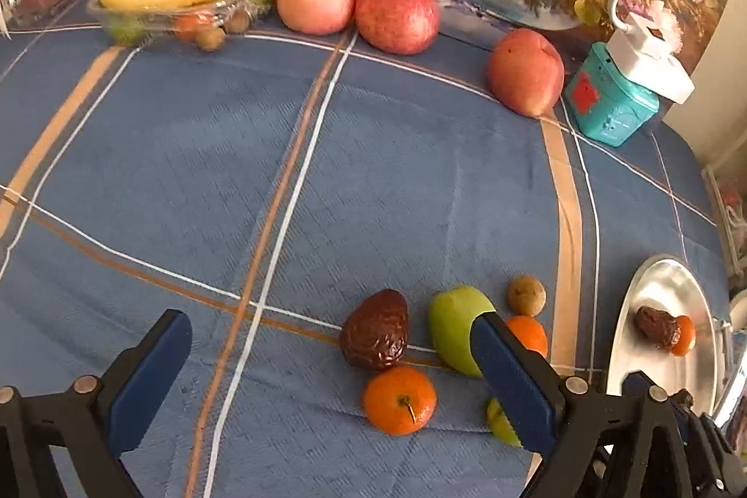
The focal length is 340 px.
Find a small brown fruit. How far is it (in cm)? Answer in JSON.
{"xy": [373, 338], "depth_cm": 15.2}
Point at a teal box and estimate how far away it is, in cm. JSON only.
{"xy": [608, 105], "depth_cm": 23.0}
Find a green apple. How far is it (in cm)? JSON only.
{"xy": [455, 308], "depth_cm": 15.7}
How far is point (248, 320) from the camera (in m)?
0.173
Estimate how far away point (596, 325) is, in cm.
18.3
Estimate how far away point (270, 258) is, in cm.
19.0
